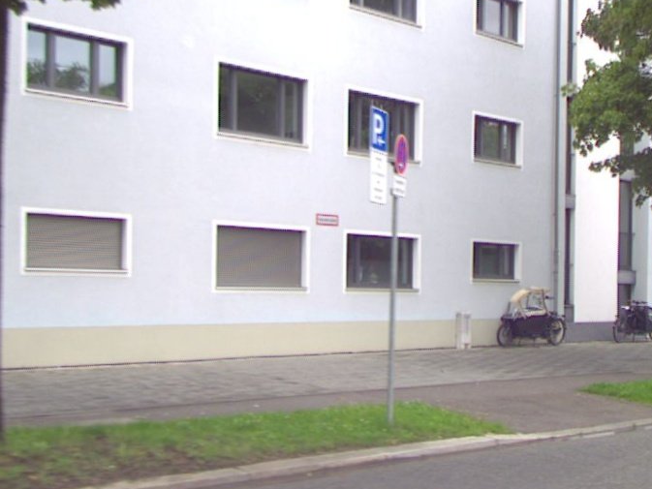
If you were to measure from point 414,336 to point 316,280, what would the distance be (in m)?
3.04

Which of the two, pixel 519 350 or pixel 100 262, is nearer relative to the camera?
pixel 100 262

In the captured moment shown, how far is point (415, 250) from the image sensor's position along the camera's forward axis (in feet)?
69.3

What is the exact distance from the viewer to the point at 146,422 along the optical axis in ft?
30.4

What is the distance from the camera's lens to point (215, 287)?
689 inches

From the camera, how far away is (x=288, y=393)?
41.3ft

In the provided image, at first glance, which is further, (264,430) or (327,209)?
(327,209)

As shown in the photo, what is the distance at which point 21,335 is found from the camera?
49.5 feet

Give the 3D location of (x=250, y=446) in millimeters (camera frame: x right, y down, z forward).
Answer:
(-693, 1804, 8823)

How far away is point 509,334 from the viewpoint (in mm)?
23056

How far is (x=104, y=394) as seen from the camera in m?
11.9

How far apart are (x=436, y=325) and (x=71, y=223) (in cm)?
890

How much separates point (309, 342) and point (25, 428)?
35.0 feet

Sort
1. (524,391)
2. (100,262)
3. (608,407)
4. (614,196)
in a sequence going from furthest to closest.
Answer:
(614,196)
(100,262)
(524,391)
(608,407)

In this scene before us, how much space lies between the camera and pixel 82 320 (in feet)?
51.8

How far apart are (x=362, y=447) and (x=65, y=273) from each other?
26.1 feet

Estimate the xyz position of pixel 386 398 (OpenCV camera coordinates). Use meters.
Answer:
(0.77, 1.87, 11.98)

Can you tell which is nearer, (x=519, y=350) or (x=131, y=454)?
(x=131, y=454)

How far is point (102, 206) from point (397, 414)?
7.60m

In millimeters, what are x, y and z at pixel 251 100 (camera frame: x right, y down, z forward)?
(-1560, -2921, 20596)

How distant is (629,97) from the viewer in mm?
17695

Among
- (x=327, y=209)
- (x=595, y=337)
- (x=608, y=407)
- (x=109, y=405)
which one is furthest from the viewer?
(x=595, y=337)

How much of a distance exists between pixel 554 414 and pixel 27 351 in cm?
820
